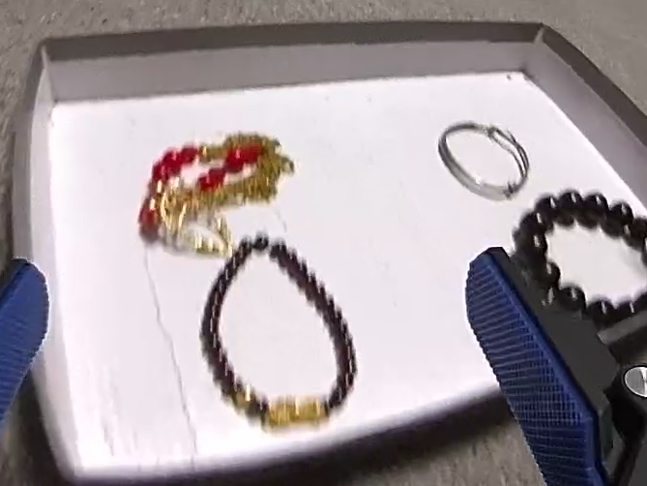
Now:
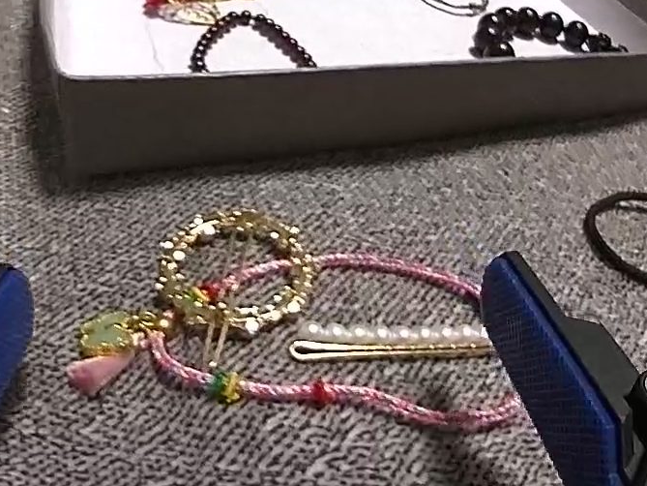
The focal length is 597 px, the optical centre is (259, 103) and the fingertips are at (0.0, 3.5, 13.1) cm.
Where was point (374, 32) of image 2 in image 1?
[405, 249]
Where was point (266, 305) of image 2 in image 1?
out of view
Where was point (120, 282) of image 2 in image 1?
out of view
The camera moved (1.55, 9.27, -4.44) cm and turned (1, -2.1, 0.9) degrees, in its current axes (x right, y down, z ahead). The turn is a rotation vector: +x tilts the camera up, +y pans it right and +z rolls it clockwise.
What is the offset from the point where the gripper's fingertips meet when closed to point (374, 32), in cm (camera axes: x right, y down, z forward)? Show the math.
In image 1: (405, 249)
Lens distortion: small
Without the rotation = (405, 249) rotated by (-1, 2.1, -0.9) degrees = (432, 259)
Disparity in y = 259 - 32 = 227 px
Pixels from centre = 259 - 103 = 156 px
Depth = (focal length * move down - pixels from centre * move ahead) / disparity = (597 * 9.27 - 156 * (-4.44)) / 227 = (5534.19 - (-692.64)) / 227 = 6226.83 / 227 = 27.4 cm
Right of the camera = (x - centre x) * depth / focal length = (374 - 259) * 27.4 / 597 = 5.3 cm
Down from the camera = (y - centre y) * depth / focal length = (32 - 103) * 27.4 / 597 = -3.3 cm
Offset = (right, down, depth) - fingertips = (5.3, -3.3, 27.4) - (0.0, 3.5, 13.1) = (5.3, -6.8, 14.3) cm
Between the fingers? no
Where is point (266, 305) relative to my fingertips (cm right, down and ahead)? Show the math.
In image 1: out of view, so can't triangulate
Depth by eye ≈ 13.9 cm
Right of the camera ≈ 0.2 cm
Down from the camera ≈ 4.9 cm
Offset = (right, down, depth) - fingertips = (0.2, 4.9, 13.9) - (0.0, 3.5, 13.1) = (0.2, 1.4, 0.8) cm
Between the fingers? maybe
